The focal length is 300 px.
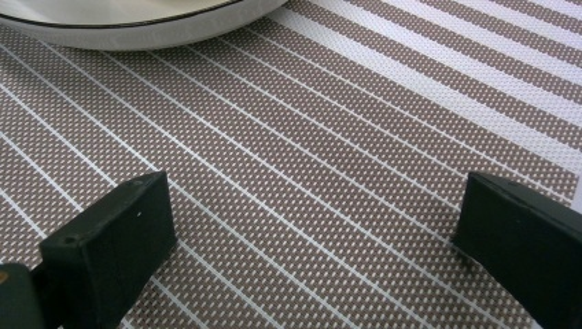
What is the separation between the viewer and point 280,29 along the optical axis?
5.55 inches

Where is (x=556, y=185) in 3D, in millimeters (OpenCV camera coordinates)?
(93, 7, 103)

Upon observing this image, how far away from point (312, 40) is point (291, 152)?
0.200 ft

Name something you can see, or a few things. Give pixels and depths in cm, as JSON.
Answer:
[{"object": "striped placemat", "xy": [309, 137], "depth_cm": 11.3}]

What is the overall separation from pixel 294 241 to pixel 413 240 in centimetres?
3.8

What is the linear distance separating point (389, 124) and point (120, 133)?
104 mm

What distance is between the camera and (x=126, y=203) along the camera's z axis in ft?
0.206

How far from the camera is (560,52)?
0.134 m

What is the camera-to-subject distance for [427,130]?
114 mm

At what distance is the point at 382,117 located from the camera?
0.117 meters

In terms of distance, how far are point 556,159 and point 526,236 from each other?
0.066 meters

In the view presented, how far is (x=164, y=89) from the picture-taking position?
0.124m

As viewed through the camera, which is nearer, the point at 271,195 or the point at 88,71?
the point at 271,195

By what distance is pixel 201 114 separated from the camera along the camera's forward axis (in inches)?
4.64

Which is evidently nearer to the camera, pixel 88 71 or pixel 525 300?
pixel 525 300

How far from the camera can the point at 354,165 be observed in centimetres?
10.7

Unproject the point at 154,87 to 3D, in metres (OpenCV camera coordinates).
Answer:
(-0.057, -0.032, 0.125)

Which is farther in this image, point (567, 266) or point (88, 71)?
point (88, 71)
